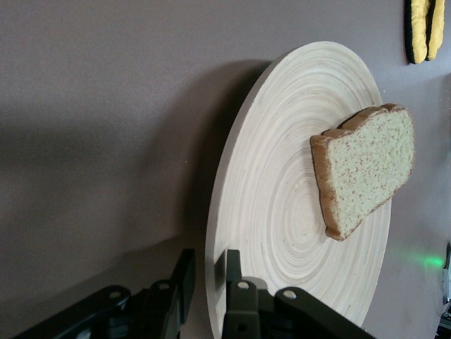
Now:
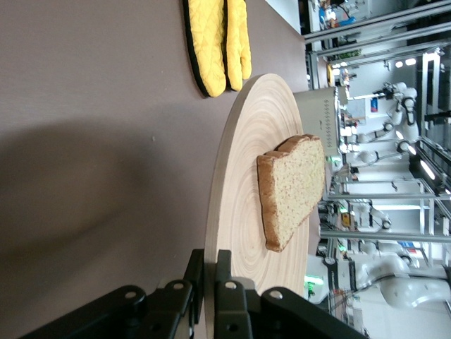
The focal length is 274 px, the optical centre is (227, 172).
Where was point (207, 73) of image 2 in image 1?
[418, 41]
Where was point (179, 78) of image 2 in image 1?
[398, 46]
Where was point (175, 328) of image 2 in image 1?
on the gripper
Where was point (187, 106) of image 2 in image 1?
[399, 69]
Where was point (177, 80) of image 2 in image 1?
[396, 47]
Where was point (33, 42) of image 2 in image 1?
[351, 19]
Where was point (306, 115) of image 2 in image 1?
out of view
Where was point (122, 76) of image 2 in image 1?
[375, 42]
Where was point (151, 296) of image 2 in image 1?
on the gripper
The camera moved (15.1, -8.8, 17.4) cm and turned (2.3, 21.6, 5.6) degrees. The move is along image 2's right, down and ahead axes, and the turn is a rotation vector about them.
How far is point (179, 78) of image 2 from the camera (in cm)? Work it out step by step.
In image 1: (398, 46)
Lens distortion: small
With the camera's turn undone = (398, 46) rotated by (-2.3, -21.6, -5.6) degrees = (266, 65)
Disparity in x = 266 - 179 = 87 px
Pixels from centre = 266 - 227 = 39 px
Depth = (focal length * move right - pixels from centre * move ahead) / disparity = (274 * 15.1 - 39 * 17.4) / 87 = (4137.4 - 678.6) / 87 = 3458.8 / 87 = 39.8 cm
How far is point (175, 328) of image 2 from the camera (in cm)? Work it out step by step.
In image 1: it moves with the camera, so can't triangulate
Estimated depth: about 8.5 cm
